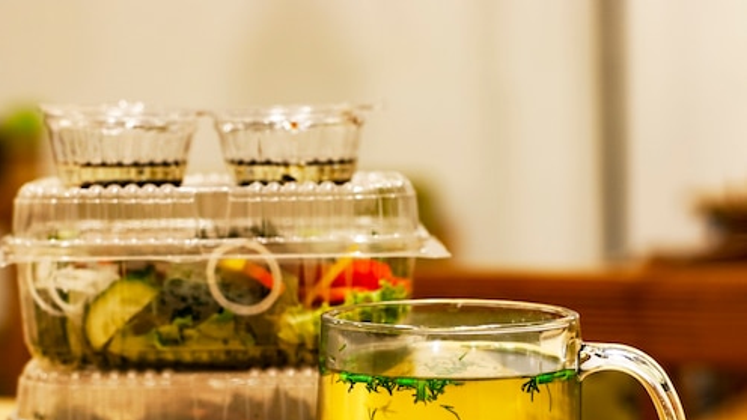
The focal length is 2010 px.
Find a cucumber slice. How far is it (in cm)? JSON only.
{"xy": [115, 309], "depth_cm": 71.5}
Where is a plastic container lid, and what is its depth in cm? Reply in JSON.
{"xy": [219, 222], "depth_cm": 71.8}
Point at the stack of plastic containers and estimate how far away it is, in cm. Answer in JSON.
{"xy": [192, 318], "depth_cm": 71.3}
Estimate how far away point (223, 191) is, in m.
0.719
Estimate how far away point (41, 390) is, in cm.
72.4
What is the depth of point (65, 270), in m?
0.717
